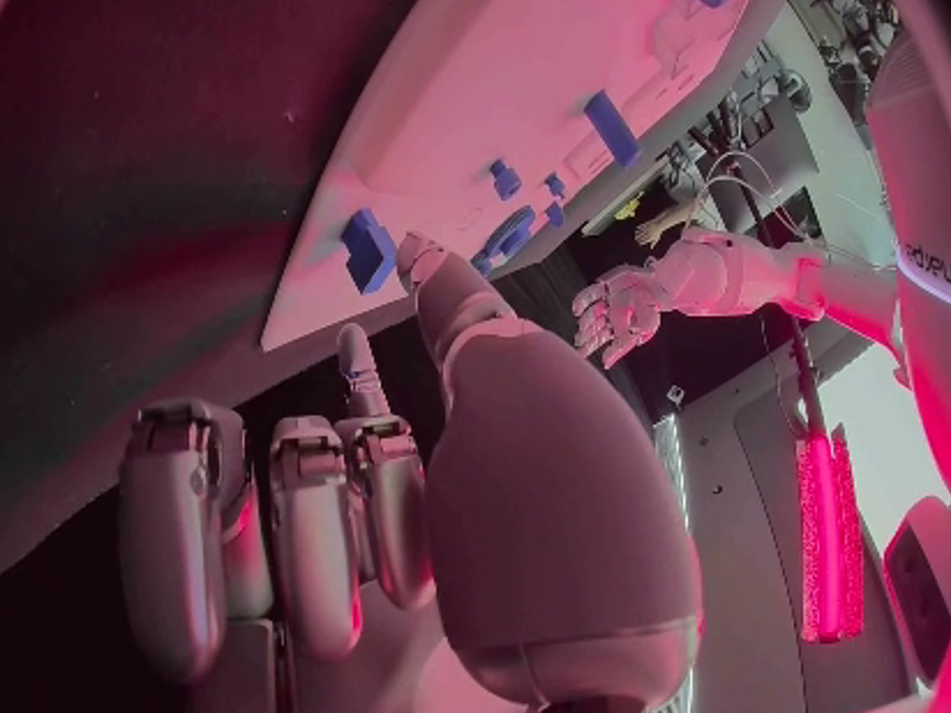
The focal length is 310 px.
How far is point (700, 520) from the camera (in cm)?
160.9
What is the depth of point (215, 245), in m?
0.09
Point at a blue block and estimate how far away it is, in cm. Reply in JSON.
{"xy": [372, 250], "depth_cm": 12.5}
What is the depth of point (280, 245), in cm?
12.0
